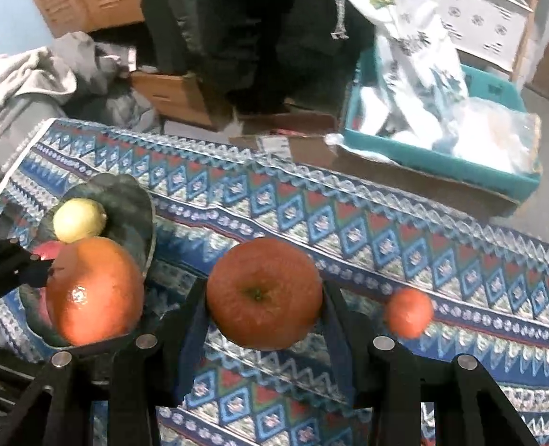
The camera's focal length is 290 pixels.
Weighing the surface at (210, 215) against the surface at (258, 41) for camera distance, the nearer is the surface at (210, 215).
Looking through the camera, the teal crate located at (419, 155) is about 378mm away.
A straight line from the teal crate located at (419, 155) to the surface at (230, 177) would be 268mm long.
